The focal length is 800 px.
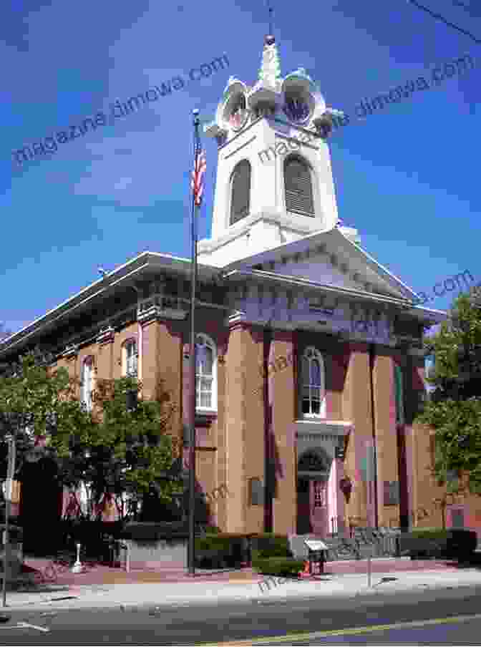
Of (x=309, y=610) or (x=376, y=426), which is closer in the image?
(x=309, y=610)

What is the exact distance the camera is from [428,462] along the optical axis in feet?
117

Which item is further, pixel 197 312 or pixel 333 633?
pixel 197 312

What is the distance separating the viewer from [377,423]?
33.7m

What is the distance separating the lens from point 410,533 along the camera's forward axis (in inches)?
1200

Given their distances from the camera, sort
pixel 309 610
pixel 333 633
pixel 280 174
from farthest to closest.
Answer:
pixel 280 174
pixel 309 610
pixel 333 633

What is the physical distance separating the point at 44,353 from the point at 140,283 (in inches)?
420

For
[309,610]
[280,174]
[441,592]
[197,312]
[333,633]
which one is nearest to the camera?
[333,633]

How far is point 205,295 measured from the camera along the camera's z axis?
102ft

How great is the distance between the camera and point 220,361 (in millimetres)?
31109

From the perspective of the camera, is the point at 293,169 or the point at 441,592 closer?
the point at 441,592

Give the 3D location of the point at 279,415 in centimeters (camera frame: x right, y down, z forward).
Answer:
(150, 353, 3052)

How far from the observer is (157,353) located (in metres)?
28.9

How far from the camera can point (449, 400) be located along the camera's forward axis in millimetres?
26281

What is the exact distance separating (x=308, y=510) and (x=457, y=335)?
9.99m

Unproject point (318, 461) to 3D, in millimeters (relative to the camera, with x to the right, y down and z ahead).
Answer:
(3222, 5747, 33031)

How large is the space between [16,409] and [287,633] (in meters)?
12.7

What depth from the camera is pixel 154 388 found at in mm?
28484

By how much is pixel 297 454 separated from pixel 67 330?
12.8 m

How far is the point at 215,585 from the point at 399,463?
16.8 m

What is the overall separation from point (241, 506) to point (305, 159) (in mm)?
17463

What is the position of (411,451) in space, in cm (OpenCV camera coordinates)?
(768, 575, 3566)

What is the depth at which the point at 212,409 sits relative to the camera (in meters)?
30.6
